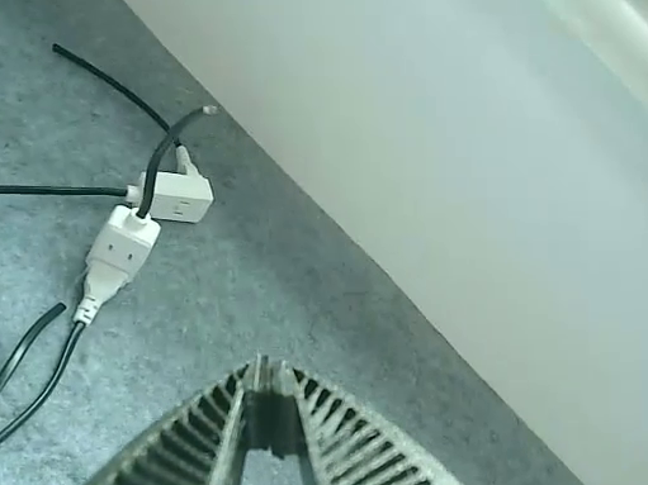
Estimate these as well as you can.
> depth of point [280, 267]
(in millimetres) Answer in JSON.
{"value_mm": 415}
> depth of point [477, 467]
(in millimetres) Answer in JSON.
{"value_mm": 425}
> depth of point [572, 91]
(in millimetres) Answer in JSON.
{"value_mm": 376}
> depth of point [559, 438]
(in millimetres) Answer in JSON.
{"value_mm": 493}
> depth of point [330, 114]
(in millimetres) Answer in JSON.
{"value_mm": 463}
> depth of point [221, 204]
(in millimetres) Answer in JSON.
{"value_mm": 419}
